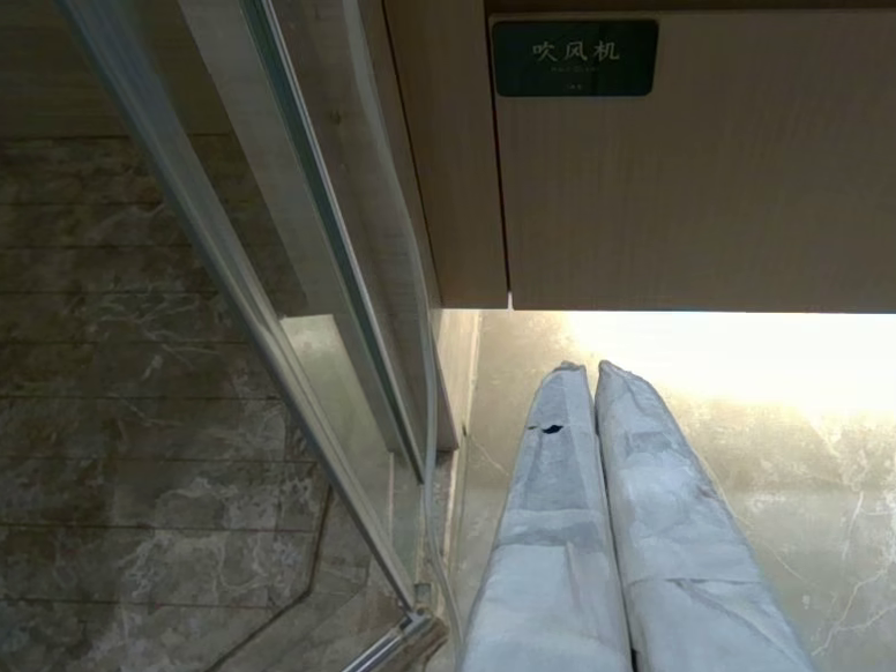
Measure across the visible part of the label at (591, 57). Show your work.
True span: about 9.4 cm
Edges: (493, 59), (655, 57)
Span in pixels = sqrt((655 - 493)^2 + (59 - 57)^2) = 162 px
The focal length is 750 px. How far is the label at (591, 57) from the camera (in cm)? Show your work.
Distance = focal length * true span / span in pixels = 750 * 9.4 / 162 = 43.5 cm
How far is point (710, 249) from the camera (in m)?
0.560
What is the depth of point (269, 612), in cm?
65.9
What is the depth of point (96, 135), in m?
0.989
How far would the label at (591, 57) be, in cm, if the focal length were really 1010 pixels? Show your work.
Distance = focal length * true span / span in pixels = 1010 * 9.4 / 162 = 58.6 cm
